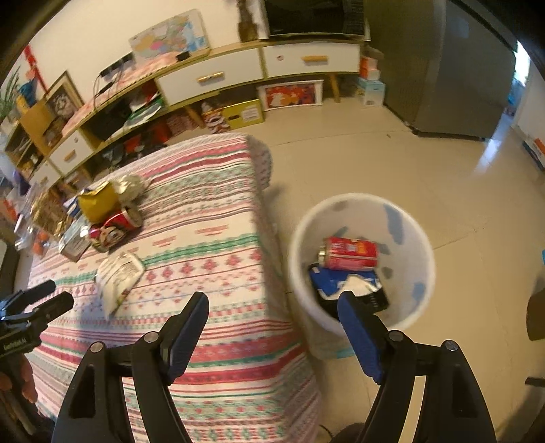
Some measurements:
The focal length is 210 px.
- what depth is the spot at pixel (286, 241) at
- 23.3 in
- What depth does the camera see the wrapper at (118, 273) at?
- 8.8 in
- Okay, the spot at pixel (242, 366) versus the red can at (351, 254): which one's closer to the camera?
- The spot at pixel (242, 366)
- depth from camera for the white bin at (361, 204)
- 10.7 in
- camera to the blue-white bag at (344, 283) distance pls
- 12.2 in
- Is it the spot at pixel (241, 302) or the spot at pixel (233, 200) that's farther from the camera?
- The spot at pixel (233, 200)
